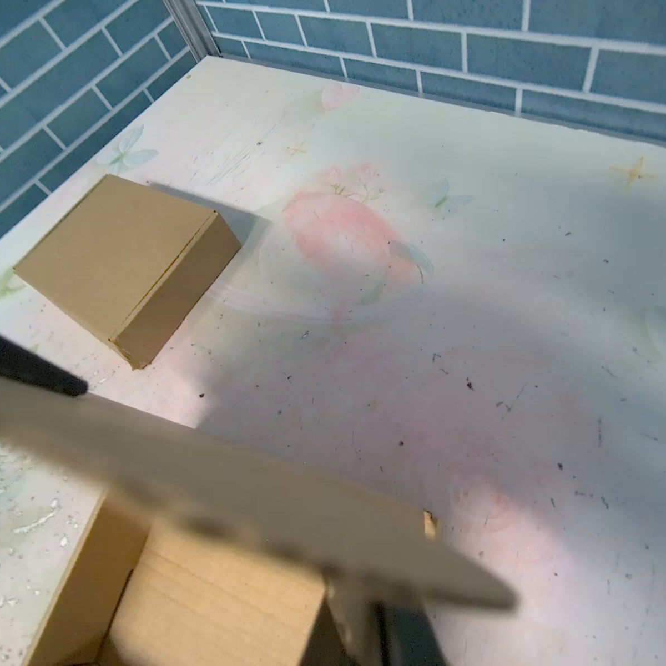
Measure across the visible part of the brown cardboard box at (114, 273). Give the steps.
Real span ≈ 14.2 cm
Opposite edges: (77, 321), (176, 197)
Apparent span = √((176 - 77)² + (321 - 197)²) = 159 px
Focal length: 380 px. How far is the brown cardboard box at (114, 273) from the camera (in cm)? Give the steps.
Depth = focal length × real span / apparent span = 380 × 14.2 / 159 = 33.9 cm
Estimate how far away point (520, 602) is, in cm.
19.8
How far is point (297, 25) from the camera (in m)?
0.51
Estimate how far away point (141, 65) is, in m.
0.61
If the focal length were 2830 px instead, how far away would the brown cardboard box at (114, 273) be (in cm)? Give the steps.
Depth = focal length × real span / apparent span = 2830 × 14.2 / 159 = 252.7 cm
